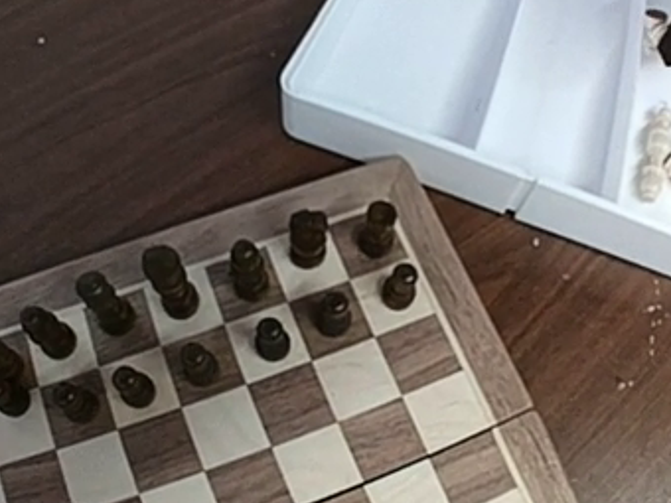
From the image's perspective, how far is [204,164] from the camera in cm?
35.9

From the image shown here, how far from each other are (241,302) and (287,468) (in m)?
0.078

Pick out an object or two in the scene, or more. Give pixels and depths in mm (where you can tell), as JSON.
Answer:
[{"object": "white tray", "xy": [399, 115]}, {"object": "board", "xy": [302, 450], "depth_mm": 277}]

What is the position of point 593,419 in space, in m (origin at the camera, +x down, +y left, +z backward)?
(0.086, -0.129, -0.312)

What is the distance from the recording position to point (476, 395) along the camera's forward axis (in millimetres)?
290

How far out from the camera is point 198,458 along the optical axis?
0.896 feet

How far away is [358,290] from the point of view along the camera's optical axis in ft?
1.009

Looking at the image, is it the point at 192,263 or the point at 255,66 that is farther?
the point at 255,66

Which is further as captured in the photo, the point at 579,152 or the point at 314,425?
the point at 579,152

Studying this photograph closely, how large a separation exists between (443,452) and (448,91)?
0.695 ft

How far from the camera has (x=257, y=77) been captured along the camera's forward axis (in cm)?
38.4

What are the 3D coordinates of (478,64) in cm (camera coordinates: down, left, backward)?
(-11.6, -8.8, -39.3)

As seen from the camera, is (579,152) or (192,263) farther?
(579,152)

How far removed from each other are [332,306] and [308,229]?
0.034 m

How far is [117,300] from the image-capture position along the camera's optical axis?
28.3 centimetres

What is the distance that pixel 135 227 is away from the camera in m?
0.342

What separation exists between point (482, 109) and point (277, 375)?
0.651 feet

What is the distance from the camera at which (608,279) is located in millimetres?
343
